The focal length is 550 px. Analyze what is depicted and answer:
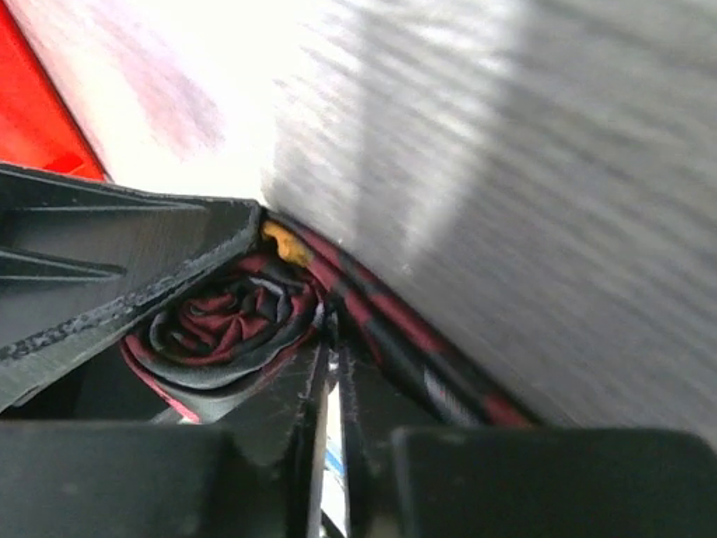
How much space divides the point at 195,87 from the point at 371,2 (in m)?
0.081

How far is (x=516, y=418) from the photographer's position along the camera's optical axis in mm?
99

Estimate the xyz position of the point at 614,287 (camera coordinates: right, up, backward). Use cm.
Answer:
(3.0, -0.2, -6.5)

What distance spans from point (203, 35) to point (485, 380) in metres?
0.089

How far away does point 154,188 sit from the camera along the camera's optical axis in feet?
0.878

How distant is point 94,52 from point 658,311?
8.03 inches

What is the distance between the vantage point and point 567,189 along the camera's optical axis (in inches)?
2.41

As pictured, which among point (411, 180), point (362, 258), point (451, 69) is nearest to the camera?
point (451, 69)

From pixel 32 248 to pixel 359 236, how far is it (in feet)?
0.289

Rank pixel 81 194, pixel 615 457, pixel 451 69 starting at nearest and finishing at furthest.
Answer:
pixel 615 457 → pixel 451 69 → pixel 81 194

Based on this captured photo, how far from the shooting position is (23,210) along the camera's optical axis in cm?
14.5

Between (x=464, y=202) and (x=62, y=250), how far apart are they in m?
0.108

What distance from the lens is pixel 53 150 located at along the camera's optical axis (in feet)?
1.134

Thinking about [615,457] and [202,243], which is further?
[202,243]

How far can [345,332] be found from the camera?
12.5cm

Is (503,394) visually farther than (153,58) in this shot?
No

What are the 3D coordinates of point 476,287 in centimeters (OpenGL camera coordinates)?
(1.9, -0.3, -8.9)

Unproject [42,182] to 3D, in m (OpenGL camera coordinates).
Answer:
(-0.082, 0.022, -0.139)

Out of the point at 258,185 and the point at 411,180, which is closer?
the point at 411,180

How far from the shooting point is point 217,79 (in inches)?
4.76

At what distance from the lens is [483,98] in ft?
0.206

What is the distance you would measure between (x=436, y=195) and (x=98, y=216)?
3.93 inches

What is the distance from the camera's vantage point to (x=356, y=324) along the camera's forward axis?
11.9 cm
